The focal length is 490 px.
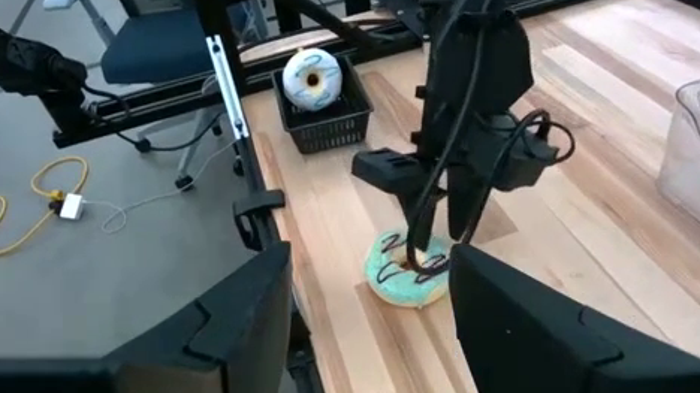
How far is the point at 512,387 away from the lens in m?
0.08

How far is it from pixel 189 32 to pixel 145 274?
92.0 cm

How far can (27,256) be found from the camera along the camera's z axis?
73.12 inches

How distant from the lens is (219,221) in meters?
1.88

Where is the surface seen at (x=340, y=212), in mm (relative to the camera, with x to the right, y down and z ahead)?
(-12, 18, 550)

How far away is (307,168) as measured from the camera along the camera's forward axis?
2.015 feet

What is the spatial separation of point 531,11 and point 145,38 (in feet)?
4.96

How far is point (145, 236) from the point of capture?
1867 mm

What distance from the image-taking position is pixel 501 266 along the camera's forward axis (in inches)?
3.70

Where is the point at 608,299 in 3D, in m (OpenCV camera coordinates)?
(0.225, 0.090, 0.436)

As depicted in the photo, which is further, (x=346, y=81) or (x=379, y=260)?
(x=346, y=81)

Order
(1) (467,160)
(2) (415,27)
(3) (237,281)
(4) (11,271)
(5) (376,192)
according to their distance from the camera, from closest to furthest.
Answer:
(3) (237,281) < (1) (467,160) < (5) (376,192) < (2) (415,27) < (4) (11,271)

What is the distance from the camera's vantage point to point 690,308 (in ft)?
1.38

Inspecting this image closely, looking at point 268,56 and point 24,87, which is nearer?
point 24,87

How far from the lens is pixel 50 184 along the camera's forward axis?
7.131 ft

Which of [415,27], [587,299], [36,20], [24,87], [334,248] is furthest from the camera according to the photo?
[36,20]

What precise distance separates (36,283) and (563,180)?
1.89m

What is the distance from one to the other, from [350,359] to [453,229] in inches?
5.93

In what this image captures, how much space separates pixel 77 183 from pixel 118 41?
0.72 metres

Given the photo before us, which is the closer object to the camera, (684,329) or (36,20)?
(684,329)

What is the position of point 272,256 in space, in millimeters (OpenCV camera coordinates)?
(-16, 12, 97)

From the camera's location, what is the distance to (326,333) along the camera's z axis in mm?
441

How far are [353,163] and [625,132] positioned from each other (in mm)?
382
